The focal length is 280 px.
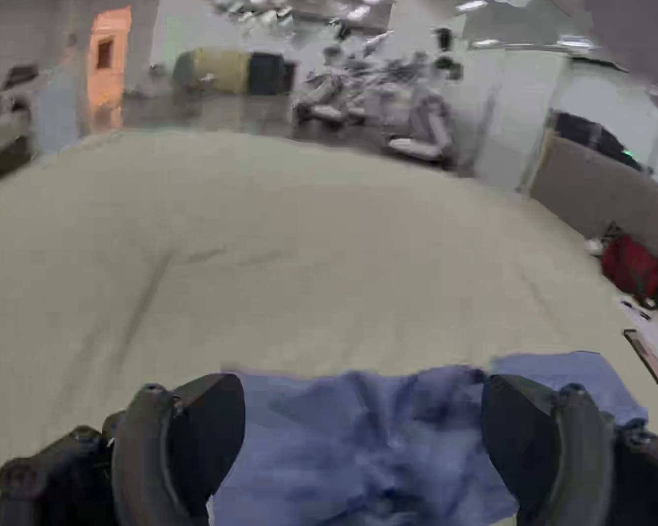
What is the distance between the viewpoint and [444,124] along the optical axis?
2297 mm

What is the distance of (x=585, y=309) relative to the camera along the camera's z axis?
1.335ft

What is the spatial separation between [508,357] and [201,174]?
0.667 metres

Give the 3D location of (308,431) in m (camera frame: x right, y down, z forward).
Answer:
(-0.013, 0.088, 0.130)

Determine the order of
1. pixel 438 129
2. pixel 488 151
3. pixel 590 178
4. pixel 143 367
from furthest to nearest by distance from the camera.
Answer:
1. pixel 488 151
2. pixel 438 129
3. pixel 590 178
4. pixel 143 367

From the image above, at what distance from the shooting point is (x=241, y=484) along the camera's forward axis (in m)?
0.107

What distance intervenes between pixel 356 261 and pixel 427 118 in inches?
100.94

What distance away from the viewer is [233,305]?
0.954 feet

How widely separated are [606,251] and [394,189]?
78.4 centimetres

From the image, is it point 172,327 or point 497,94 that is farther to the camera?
point 497,94

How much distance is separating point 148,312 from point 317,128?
3.696m

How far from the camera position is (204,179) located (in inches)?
22.27

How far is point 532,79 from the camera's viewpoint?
6.680ft

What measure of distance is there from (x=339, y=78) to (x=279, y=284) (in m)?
3.732

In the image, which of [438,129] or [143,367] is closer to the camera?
[143,367]

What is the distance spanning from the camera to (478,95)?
9.879 feet

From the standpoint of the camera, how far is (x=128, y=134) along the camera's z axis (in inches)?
31.92

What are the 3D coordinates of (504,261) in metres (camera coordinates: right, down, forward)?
(0.360, 0.001, 0.504)

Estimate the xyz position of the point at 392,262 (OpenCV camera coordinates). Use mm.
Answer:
(97, 0, 421)

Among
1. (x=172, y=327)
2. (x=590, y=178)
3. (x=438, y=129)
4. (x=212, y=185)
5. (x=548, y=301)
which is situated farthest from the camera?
(x=438, y=129)

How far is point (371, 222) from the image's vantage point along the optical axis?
0.529 m

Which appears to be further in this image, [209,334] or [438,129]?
[438,129]

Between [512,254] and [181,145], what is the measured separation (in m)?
0.973
